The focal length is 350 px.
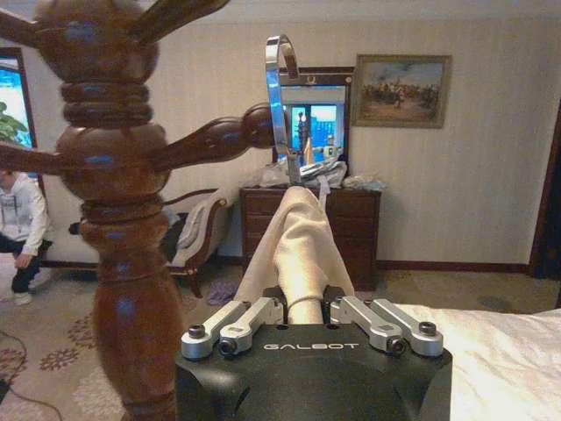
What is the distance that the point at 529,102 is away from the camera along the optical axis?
10.043ft

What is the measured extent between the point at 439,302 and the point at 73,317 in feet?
9.531

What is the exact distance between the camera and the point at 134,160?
0.883ft

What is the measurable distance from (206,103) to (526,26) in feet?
9.399

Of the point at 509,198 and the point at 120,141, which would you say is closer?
the point at 120,141

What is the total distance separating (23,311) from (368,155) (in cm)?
317.7

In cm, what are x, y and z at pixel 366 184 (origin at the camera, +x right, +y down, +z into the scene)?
(70.9, -24.9, 288.7)

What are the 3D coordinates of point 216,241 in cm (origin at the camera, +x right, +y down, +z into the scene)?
(-57.1, 23.9, 304.1)

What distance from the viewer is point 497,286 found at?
123.34 inches

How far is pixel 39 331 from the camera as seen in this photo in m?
2.396

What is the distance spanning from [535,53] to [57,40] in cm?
381.3

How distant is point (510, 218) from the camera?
3.322 m

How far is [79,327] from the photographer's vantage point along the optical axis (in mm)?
2462

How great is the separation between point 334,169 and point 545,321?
5.986 feet

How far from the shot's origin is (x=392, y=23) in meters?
2.985

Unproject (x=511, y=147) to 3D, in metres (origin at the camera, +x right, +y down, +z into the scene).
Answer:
(2.120, -0.615, 3.165)

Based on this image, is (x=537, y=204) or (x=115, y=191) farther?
(x=537, y=204)

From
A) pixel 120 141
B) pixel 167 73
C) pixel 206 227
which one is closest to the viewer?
pixel 120 141

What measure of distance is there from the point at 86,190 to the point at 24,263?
9.176 ft

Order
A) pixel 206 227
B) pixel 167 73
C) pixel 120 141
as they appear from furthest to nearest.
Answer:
pixel 167 73 > pixel 206 227 > pixel 120 141

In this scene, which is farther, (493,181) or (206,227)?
(493,181)

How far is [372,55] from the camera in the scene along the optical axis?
305.0cm

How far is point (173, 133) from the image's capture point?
3.314m
